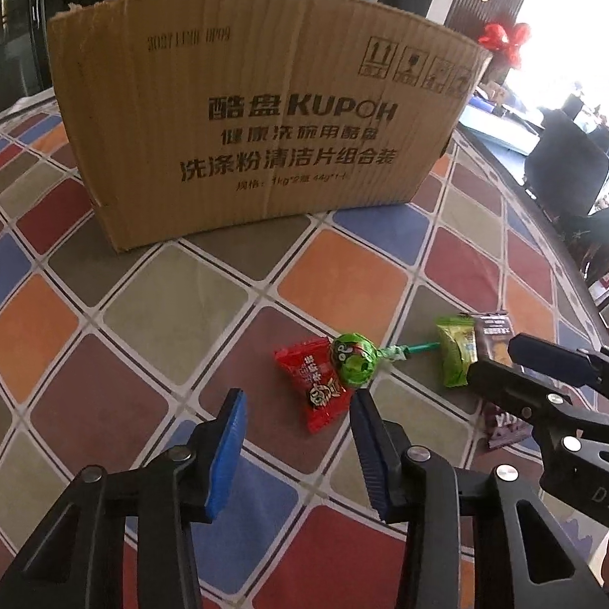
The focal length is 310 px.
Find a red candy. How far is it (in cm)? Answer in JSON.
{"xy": [305, 361], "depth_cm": 14.4}
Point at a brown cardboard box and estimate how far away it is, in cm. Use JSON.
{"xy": [220, 104], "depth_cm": 10.8}
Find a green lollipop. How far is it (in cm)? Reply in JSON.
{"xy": [355, 358], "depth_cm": 13.9}
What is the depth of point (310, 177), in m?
0.171
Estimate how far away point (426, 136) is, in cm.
16.1
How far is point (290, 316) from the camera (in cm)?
17.0
